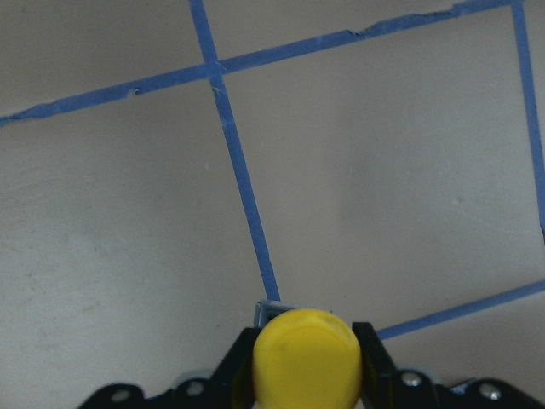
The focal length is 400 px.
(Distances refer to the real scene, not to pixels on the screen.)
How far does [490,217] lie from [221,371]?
0.290 meters

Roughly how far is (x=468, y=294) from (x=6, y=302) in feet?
1.225

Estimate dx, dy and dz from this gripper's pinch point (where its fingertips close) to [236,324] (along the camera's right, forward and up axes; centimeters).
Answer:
(-4.3, 16.3, -4.0)

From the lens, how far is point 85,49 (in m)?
0.277

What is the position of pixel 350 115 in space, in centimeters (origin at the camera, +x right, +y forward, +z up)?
(5.8, 30.3, 6.8)

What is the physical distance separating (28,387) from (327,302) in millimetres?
249

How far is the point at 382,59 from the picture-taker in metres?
0.299

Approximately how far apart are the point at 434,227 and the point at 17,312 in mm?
336

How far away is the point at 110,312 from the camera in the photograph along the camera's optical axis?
311mm

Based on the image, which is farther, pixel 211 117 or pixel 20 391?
pixel 20 391

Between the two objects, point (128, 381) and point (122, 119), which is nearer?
point (122, 119)

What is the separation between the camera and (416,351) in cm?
34.3

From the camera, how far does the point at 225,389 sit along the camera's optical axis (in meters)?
0.109

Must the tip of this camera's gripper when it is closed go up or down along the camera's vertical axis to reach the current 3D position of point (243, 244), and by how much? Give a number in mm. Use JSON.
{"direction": "up", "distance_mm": 26}

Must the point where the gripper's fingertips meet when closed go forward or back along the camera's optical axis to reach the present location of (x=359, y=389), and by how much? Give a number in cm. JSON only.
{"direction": "back", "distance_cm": 2.4}

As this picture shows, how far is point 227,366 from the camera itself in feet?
0.403

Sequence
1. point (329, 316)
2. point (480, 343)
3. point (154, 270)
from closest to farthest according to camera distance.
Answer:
point (329, 316)
point (154, 270)
point (480, 343)

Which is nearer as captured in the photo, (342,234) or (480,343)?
(342,234)

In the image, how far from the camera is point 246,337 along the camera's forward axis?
0.144 metres

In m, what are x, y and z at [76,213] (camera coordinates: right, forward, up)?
(-0.148, 0.295, -0.007)

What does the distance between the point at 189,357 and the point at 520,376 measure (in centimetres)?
29.7

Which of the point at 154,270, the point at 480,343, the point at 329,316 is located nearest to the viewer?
the point at 329,316

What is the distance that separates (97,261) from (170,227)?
6.2cm

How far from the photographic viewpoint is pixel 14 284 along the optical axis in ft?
0.982

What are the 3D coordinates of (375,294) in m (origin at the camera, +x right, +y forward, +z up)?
(0.085, 0.330, -0.075)

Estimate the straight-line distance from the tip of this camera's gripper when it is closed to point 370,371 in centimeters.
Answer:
4.0

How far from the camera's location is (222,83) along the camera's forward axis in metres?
0.290
